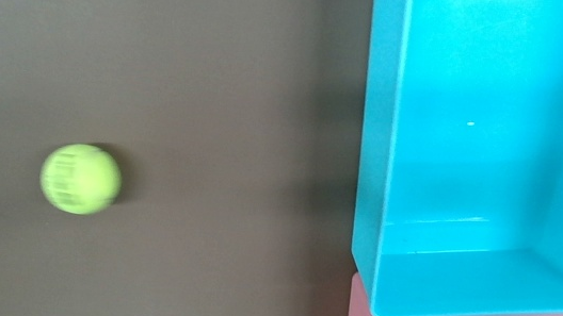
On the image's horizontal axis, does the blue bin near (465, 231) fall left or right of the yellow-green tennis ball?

right

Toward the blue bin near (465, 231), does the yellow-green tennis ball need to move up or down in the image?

down

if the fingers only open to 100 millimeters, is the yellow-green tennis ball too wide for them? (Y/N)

N

